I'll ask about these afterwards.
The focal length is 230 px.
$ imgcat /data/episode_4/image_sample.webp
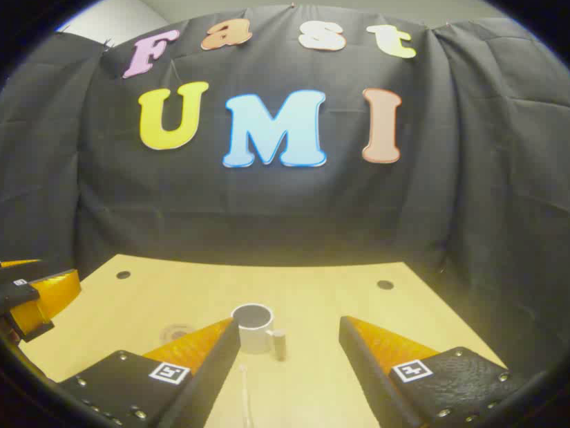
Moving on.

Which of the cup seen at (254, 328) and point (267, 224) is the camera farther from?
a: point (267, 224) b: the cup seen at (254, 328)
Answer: a
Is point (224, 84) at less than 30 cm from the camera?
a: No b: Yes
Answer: a
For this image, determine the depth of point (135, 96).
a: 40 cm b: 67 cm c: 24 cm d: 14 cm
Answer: b
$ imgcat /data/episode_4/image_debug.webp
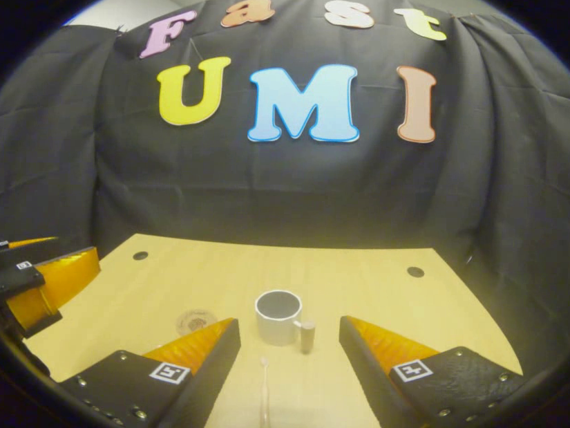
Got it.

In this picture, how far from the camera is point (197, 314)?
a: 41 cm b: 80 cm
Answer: a
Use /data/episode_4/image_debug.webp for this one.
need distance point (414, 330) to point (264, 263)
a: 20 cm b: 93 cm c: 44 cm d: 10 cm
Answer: c
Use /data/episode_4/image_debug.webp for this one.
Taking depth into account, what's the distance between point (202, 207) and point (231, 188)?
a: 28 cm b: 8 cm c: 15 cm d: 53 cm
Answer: c
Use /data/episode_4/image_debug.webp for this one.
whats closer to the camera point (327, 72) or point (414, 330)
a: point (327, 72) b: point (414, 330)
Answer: b
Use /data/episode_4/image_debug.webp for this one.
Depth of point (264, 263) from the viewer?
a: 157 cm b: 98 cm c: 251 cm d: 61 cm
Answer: d
